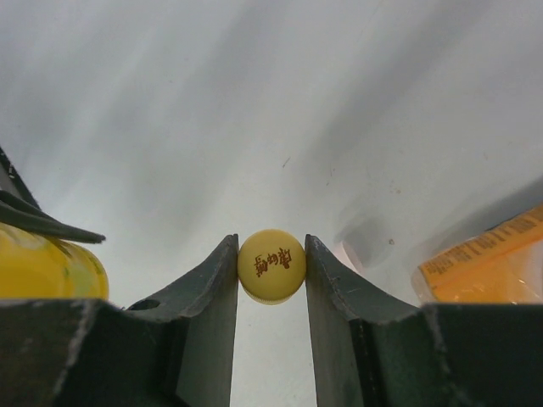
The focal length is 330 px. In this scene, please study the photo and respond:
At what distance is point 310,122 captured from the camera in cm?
27.7

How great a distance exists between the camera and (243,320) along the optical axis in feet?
0.93

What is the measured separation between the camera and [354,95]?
0.872 ft

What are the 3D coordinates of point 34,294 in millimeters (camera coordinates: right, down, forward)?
(-100, 37, 136)

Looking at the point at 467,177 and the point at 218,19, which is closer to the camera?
the point at 467,177

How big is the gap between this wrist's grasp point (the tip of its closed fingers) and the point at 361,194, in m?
0.13

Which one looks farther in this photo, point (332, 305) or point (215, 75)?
point (215, 75)

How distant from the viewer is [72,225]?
0.37 meters

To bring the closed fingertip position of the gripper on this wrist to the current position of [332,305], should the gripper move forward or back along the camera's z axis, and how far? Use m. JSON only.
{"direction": "back", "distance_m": 0.073}

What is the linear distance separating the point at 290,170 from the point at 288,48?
10.8 centimetres

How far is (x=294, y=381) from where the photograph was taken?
0.868ft

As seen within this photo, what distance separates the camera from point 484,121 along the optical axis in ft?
0.76

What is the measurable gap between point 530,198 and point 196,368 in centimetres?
24.1

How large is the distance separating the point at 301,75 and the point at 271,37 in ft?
0.16

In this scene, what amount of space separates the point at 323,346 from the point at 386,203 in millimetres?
179

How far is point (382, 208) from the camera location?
0.25 meters

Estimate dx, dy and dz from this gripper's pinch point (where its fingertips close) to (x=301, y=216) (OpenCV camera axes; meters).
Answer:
(0.023, -0.008, 0.124)

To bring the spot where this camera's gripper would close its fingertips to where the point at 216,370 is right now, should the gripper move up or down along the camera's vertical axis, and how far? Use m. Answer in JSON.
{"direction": "down", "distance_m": 0.027}

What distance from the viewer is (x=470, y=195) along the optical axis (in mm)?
231

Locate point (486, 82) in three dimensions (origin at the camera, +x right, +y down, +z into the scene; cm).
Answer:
(15.0, -8.7, 23.3)

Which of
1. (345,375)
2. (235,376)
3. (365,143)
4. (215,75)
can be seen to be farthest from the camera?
(215,75)

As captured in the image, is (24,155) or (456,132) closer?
(456,132)

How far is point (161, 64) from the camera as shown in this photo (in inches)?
13.34

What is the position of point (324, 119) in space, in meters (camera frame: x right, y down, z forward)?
(0.040, -0.070, 0.273)

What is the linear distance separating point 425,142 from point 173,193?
0.23 meters

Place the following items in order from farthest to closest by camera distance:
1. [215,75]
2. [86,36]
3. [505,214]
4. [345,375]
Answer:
1. [86,36]
2. [215,75]
3. [505,214]
4. [345,375]

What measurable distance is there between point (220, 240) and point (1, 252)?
18.3cm
